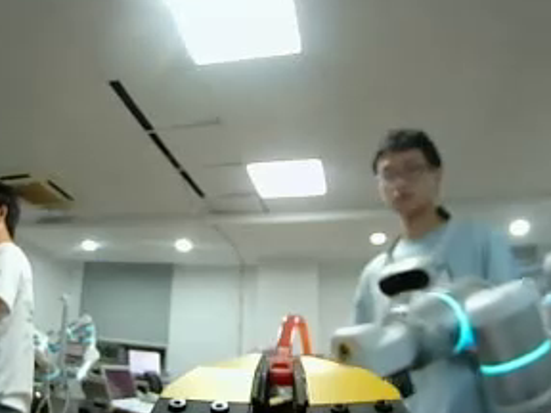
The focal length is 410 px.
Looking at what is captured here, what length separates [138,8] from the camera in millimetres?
1761

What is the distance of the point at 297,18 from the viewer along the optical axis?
1.854 m

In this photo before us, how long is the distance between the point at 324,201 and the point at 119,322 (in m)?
3.580

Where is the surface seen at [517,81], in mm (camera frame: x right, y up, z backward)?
(1534, 777, -2154)

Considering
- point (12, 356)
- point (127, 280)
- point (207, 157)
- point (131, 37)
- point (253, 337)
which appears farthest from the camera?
point (127, 280)

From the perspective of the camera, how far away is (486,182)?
3432 millimetres

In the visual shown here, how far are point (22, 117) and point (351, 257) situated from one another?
13.305 feet

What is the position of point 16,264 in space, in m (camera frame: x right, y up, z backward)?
(-0.869, -0.207, -1.154)

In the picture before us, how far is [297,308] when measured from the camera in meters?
5.050

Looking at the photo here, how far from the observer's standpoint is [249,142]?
2942mm

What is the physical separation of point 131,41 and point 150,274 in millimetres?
4218

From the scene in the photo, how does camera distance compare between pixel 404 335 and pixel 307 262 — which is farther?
pixel 307 262

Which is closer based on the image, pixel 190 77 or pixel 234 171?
pixel 190 77

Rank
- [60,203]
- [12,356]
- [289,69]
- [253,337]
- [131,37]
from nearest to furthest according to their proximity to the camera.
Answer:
[12,356] → [131,37] → [289,69] → [60,203] → [253,337]

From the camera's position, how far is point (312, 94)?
243.1cm

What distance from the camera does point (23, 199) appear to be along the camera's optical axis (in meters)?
3.846

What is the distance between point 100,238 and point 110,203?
0.916 m

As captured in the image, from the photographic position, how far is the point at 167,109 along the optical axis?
256.9cm

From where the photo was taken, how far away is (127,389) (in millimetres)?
2297

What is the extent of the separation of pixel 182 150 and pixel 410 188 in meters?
2.370

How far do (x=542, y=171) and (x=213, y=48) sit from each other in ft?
10.245

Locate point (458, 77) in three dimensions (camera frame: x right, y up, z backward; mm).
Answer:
(1108, 774, -2196)

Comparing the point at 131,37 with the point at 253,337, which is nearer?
the point at 131,37
